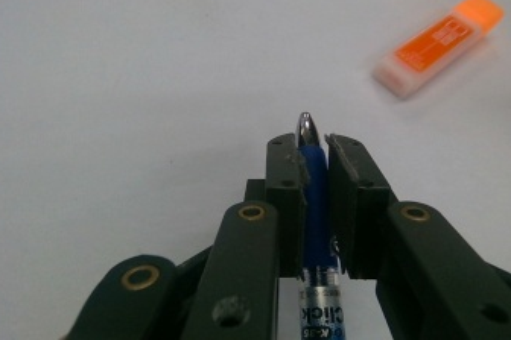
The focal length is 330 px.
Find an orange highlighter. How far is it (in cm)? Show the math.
Position in the image: (425, 55)
Opposite edges: (428, 29), (451, 59)
Span in pixels = sqrt((451 - 428)^2 + (59 - 29)^2) = 38 px
Physical span ≈ 2.2 cm
Depth = focal length * physical span / span in pixels = 330 * 2.2 / 38 = 19.1 cm
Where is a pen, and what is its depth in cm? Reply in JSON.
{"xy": [320, 296], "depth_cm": 8.1}
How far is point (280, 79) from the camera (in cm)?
17.4
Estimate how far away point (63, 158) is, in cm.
12.9
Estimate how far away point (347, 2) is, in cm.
22.9
